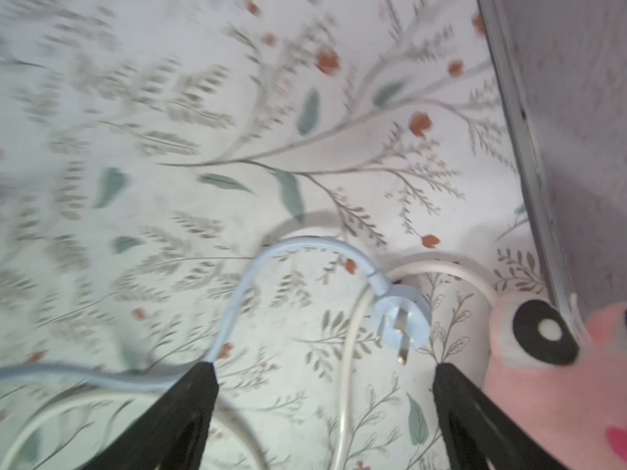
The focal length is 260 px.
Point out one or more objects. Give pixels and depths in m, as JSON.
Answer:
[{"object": "plug", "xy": [399, 325], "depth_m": 0.161}]

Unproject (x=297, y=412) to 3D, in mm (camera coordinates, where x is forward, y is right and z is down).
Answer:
(191, -11, 119)

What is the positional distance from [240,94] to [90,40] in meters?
0.116

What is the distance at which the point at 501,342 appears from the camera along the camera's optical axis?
13.5 centimetres

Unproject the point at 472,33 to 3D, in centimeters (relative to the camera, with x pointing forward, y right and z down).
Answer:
(17.1, 10.8, -12.7)

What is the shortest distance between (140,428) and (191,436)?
0.074 feet

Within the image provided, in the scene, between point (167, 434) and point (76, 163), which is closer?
point (167, 434)

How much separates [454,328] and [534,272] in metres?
0.065

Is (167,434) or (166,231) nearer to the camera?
(167,434)

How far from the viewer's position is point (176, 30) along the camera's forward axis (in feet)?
0.616

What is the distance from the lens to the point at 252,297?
0.191m

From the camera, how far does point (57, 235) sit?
0.659 feet

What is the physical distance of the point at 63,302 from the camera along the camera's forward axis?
7.96 inches

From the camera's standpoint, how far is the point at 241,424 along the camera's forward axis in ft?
0.640

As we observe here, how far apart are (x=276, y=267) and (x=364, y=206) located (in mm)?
73

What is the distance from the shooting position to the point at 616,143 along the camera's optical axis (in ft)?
0.522

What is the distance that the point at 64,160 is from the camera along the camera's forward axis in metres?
0.198

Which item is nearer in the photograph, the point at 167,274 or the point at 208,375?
the point at 208,375
